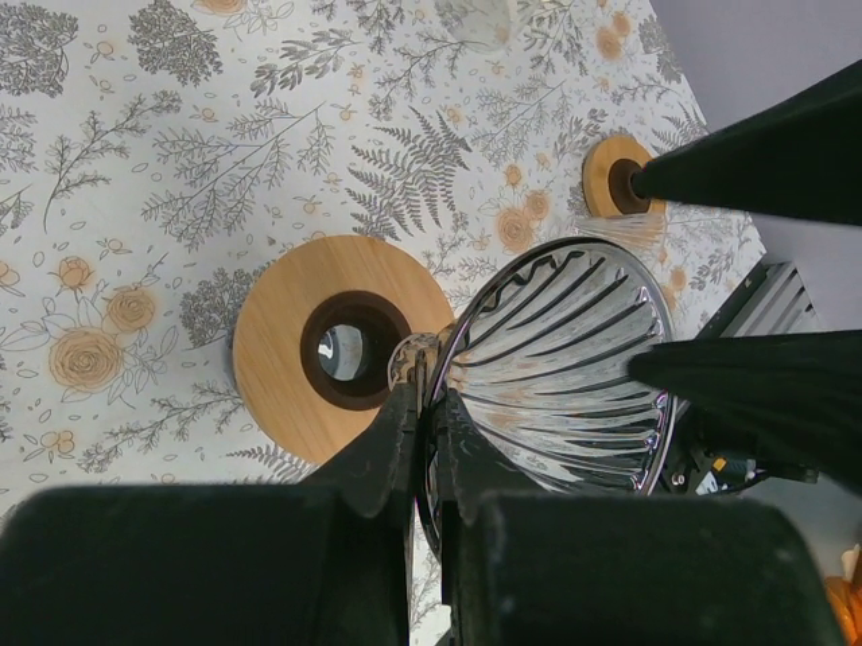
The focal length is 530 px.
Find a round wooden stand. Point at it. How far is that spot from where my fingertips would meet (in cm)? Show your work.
Where the fingertips would meet: at (426, 396), depth: about 14.9 cm
Round wooden stand: at (354, 281), depth: about 27.1 cm
Forward = object depth - fingertip depth = 27.1 - 14.9 = 12.2 cm
Right of the fingertips: about -3.8 cm
Down from the fingertips: about -4.3 cm
Distance = sqrt(forward^2 + right^2 + down^2) = sqrt(12.2^2 + (-3.8)^2 + (-4.3)^2) = 13.5 cm
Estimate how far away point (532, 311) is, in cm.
17.9
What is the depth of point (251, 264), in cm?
38.6
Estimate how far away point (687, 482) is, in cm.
57.8
